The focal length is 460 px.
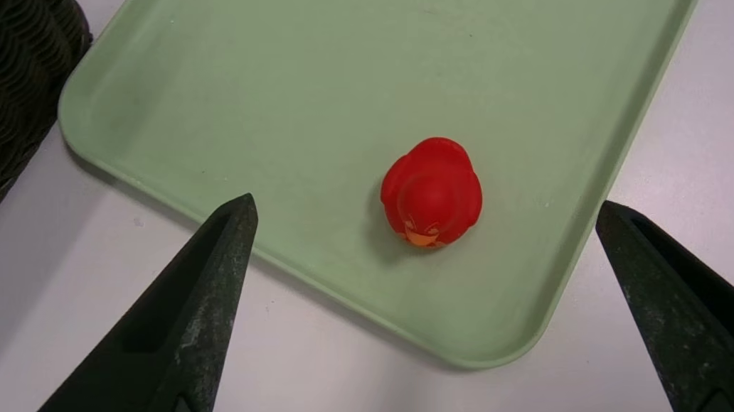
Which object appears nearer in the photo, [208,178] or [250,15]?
[208,178]

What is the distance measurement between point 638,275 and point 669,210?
0.482ft

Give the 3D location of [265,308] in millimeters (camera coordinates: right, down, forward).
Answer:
(-49, 50, 224)

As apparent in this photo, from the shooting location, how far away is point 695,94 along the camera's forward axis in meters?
0.229

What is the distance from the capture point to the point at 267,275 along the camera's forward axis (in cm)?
22.8

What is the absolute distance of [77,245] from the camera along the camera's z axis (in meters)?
0.243

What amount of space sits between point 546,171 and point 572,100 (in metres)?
0.042

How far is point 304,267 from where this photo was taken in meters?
0.226

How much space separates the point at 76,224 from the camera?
24.6 cm

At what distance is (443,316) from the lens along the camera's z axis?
213 mm

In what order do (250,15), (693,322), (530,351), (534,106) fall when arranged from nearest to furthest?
(693,322) → (530,351) → (534,106) → (250,15)

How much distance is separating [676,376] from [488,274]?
13.1cm

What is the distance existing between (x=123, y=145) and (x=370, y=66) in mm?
137

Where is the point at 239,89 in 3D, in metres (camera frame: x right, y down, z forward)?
(-0.068, -0.063, 0.254)

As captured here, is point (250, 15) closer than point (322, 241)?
No

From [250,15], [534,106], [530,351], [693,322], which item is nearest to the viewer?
[693,322]

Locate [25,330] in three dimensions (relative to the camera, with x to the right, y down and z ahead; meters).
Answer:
(-0.170, 0.063, 0.234)

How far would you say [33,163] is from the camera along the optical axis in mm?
258

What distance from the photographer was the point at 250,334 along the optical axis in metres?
0.222

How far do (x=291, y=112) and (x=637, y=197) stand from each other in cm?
18.2

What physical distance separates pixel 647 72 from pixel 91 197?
299 millimetres

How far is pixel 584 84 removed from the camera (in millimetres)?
235

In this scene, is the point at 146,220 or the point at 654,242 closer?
the point at 654,242
